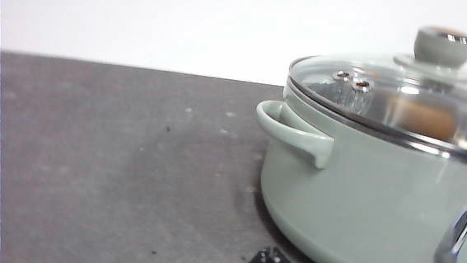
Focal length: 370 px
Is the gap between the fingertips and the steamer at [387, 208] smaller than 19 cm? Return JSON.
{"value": true}
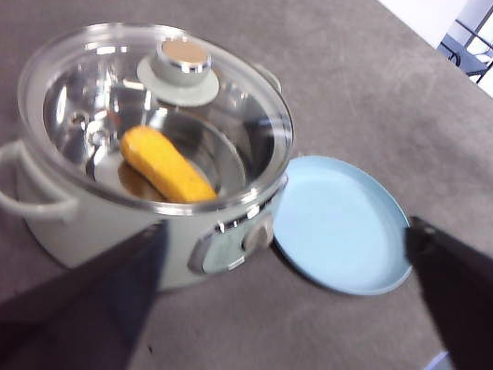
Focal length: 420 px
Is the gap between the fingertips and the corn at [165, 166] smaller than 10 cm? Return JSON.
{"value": false}
